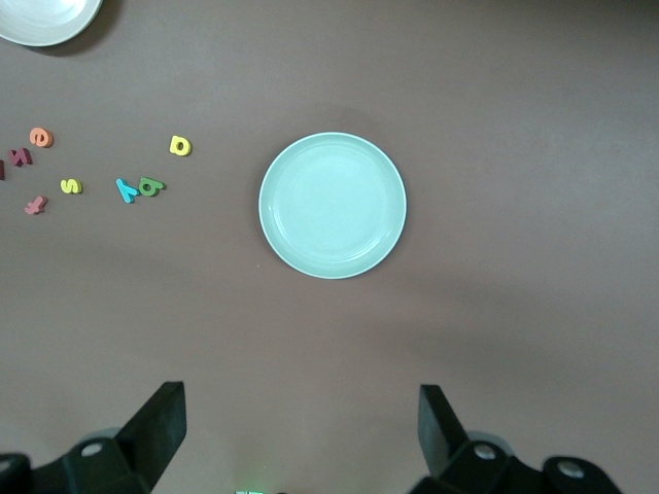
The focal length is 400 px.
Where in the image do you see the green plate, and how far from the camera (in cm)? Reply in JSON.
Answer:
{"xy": [334, 206], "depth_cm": 55.7}

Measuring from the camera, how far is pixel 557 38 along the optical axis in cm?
50.8

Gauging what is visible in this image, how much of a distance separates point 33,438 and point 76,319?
0.239 meters

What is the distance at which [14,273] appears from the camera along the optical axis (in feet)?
1.971

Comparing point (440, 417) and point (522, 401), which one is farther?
point (522, 401)

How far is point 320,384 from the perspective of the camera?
62.5cm

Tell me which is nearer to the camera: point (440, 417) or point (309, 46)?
point (440, 417)

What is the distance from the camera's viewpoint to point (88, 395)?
0.644m

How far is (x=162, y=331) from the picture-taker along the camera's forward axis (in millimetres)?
615

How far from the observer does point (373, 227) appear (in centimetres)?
56.1

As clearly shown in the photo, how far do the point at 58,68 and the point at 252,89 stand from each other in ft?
0.870

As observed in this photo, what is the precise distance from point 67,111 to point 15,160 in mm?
103

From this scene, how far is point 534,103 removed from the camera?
526 millimetres

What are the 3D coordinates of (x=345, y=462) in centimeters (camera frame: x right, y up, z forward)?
(2.2, -35.4, 65.5)

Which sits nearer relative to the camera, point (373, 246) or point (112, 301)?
point (373, 246)

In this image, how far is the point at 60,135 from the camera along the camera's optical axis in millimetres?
553

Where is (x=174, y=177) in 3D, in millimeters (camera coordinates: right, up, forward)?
(-223, 101, 562)

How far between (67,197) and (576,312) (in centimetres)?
76.4
